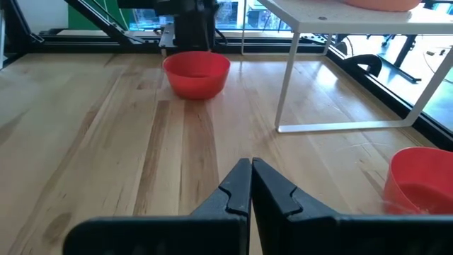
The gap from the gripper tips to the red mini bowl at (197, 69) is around 0.36 m.
